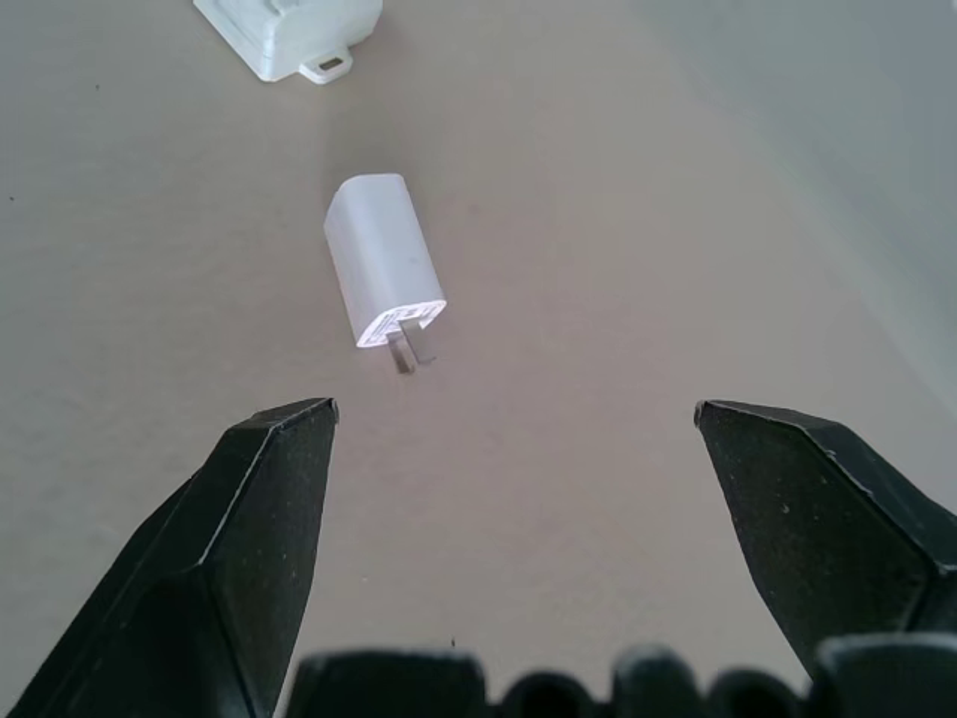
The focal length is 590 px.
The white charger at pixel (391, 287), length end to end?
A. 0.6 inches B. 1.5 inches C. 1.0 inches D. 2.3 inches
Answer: D.
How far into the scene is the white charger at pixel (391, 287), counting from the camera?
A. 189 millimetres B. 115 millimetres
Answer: A.
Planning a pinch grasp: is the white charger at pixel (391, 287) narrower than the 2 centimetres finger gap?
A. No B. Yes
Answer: A.
